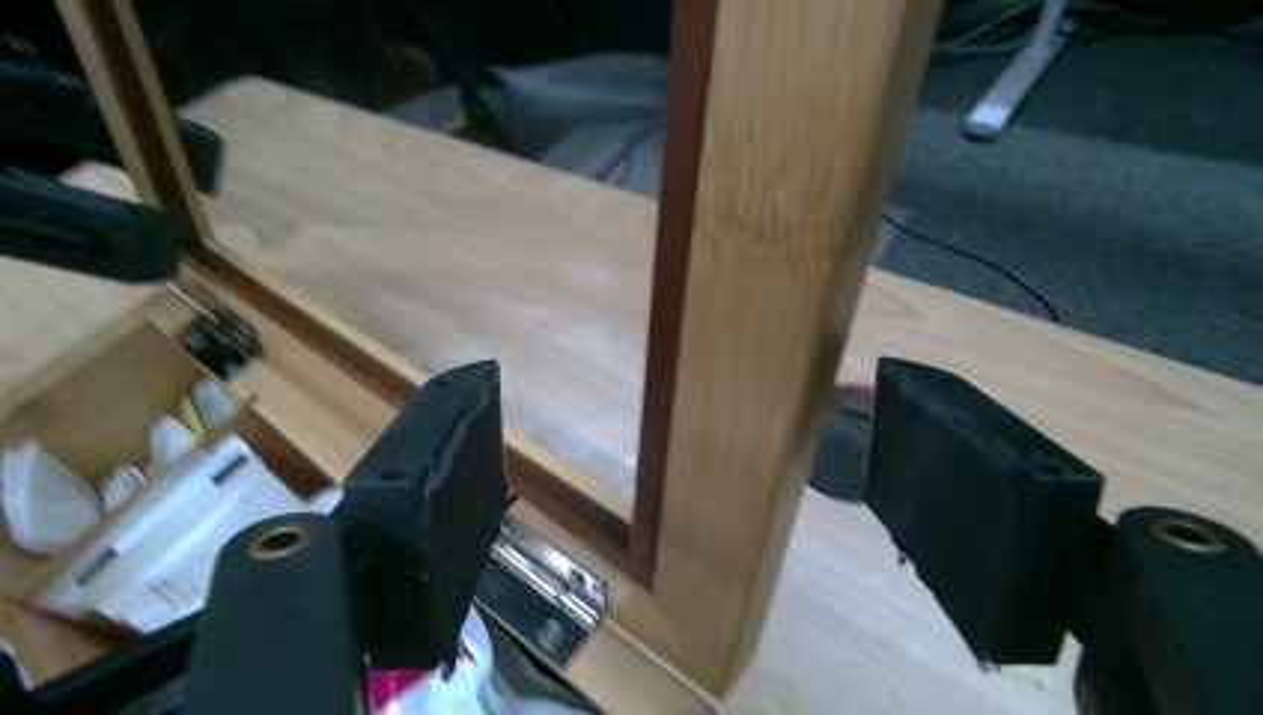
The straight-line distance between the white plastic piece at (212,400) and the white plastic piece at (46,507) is 5.1cm.
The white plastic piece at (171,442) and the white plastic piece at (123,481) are 1.9cm apart.
